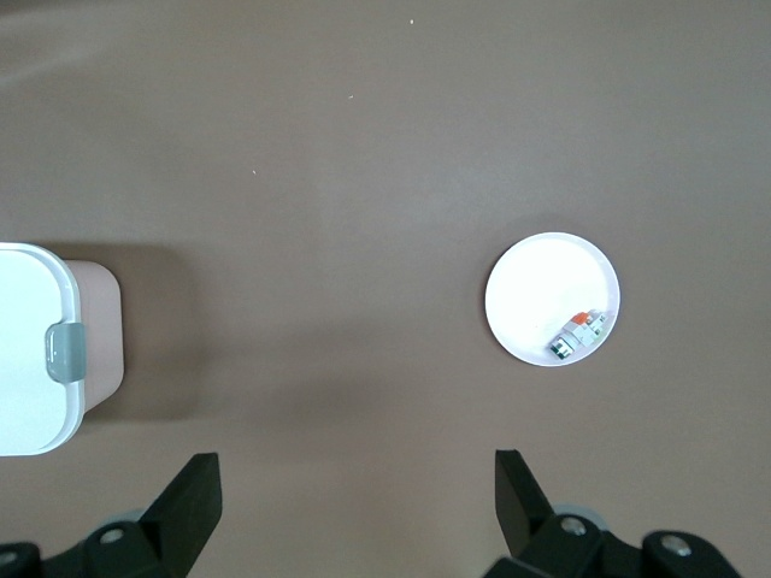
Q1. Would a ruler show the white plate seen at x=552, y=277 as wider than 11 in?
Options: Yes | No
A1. No

